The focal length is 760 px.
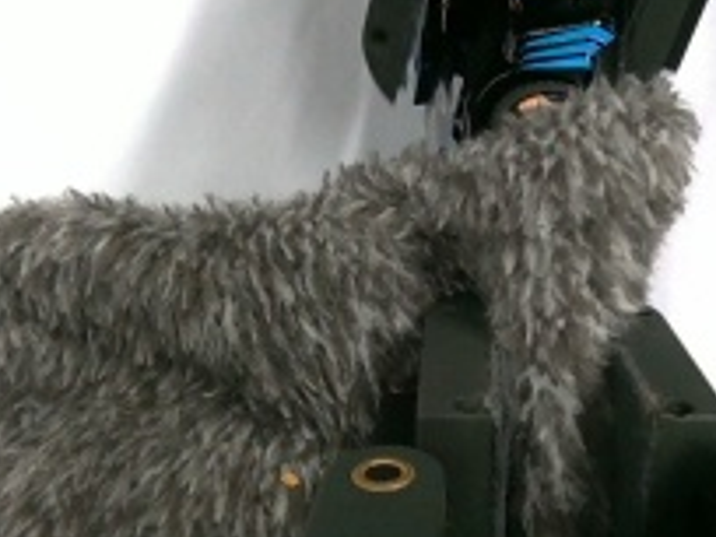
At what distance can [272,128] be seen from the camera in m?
0.187

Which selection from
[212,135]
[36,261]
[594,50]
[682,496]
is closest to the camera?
[682,496]

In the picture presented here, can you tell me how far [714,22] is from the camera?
8.53 inches

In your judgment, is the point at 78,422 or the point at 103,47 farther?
the point at 103,47

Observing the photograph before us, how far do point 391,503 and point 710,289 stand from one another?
0.465ft

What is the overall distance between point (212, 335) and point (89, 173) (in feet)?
0.316

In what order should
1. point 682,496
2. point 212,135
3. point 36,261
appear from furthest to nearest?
1. point 212,135
2. point 36,261
3. point 682,496

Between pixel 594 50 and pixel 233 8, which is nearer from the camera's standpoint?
pixel 594 50

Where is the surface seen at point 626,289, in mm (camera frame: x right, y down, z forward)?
(31, 2, 84)

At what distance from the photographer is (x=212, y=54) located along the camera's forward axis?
195 mm

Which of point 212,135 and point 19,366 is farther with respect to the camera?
point 212,135

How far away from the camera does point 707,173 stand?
0.193 m

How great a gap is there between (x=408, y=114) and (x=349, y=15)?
0.109 feet

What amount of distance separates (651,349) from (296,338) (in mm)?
41

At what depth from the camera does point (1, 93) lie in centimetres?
18.5

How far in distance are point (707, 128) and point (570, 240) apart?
0.460 ft

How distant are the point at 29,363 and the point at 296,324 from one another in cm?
3.5

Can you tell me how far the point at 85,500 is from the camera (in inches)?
3.79

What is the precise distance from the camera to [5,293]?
102 millimetres

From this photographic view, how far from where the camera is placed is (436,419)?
0.240 feet

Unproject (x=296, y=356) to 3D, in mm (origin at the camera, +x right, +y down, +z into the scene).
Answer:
(-7, 11, 93)

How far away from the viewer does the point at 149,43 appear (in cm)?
19.5

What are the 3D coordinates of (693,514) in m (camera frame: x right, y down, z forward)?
(0.033, 0.024, 0.069)
